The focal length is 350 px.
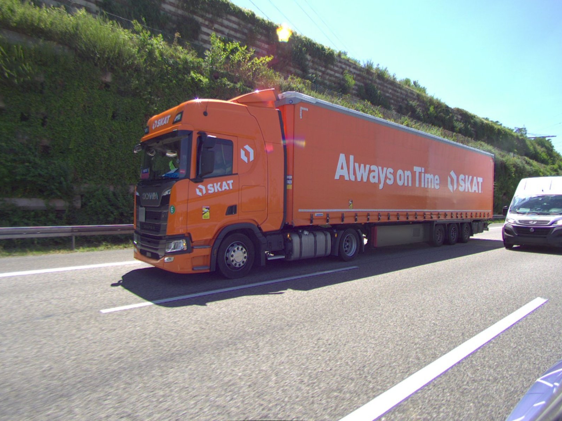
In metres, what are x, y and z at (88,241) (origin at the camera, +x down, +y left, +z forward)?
(1.14, 7.27, 12.93)

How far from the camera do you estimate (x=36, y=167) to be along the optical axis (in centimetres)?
1268

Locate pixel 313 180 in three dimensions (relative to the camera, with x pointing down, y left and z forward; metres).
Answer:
(-0.69, -0.78, 8.53)

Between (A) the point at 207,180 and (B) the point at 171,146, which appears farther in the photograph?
(B) the point at 171,146

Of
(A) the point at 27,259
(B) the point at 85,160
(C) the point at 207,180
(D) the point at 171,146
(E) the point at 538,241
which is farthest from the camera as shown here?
(B) the point at 85,160

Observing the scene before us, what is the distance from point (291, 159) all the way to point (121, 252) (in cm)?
593

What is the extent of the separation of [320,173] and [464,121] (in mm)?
55698

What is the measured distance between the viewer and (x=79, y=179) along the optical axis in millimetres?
13874

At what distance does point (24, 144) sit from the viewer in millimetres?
13128

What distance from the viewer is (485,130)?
62757mm

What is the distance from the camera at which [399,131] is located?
1112cm

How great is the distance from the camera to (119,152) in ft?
49.2

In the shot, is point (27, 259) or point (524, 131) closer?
point (27, 259)

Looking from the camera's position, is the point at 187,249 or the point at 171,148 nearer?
the point at 187,249

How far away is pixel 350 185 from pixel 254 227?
3051 mm

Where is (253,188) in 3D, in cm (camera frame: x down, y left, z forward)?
(-45, 59, 734)

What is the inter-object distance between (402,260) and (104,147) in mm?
12541

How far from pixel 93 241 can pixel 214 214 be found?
28.1ft

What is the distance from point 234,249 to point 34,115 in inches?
450

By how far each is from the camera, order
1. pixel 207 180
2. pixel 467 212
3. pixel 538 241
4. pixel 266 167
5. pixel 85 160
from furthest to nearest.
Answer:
pixel 467 212 → pixel 85 160 → pixel 538 241 → pixel 266 167 → pixel 207 180

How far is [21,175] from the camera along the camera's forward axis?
12.1 meters

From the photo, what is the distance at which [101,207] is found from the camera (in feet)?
45.5

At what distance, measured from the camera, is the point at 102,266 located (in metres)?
8.05
